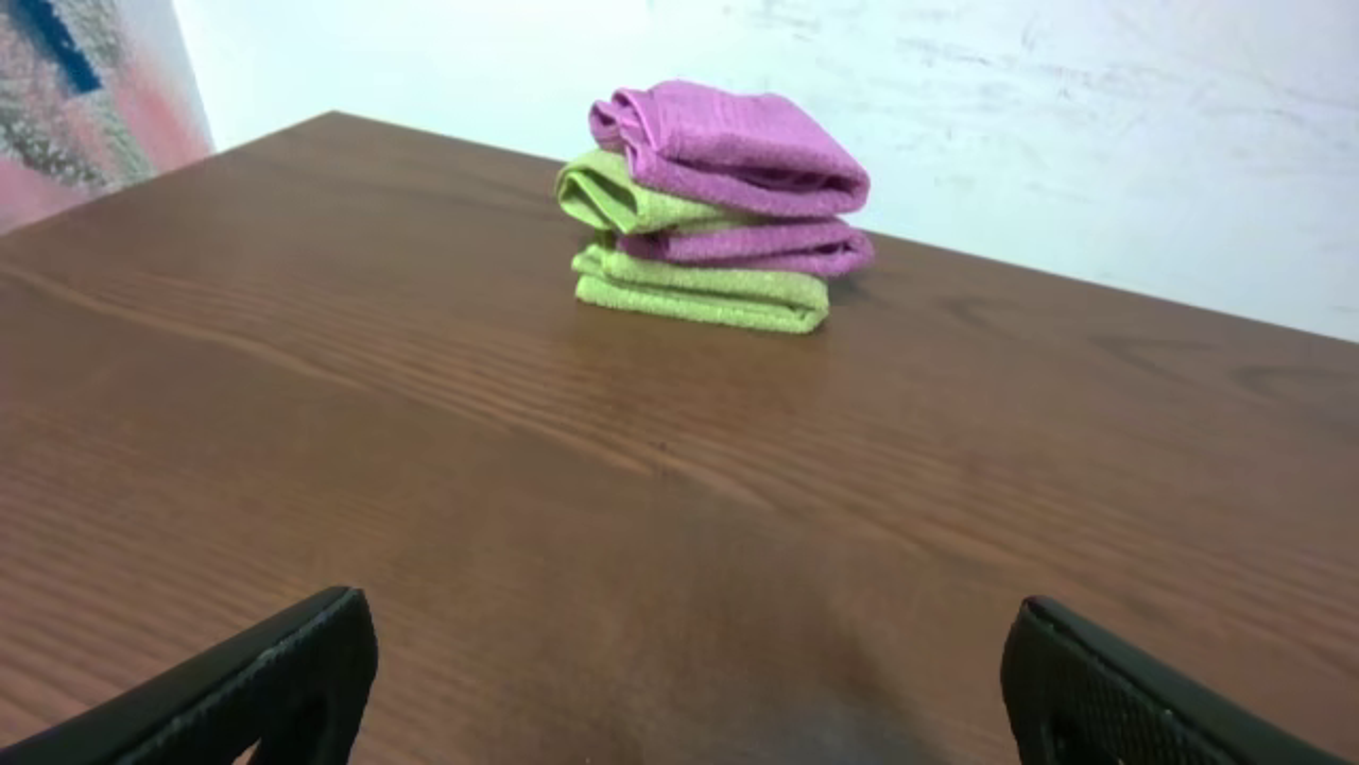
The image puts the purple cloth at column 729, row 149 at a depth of 15.4 inches.
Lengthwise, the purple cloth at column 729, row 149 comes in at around 6.8 inches.
